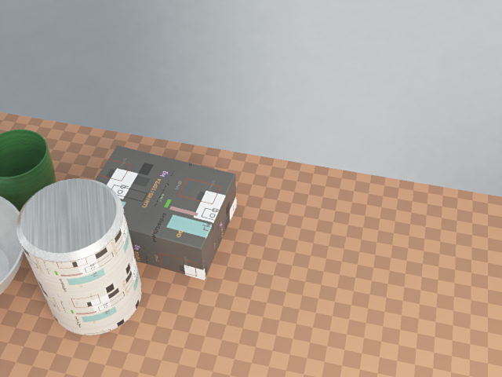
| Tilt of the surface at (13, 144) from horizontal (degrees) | 88 deg |
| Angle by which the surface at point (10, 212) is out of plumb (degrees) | 20 deg |
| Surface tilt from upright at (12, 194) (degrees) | 3 deg |
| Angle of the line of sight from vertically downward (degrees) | 41 deg |
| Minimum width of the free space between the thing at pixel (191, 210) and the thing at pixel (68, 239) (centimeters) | 0.5 cm |
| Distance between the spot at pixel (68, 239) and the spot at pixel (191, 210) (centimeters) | 12.4 cm |
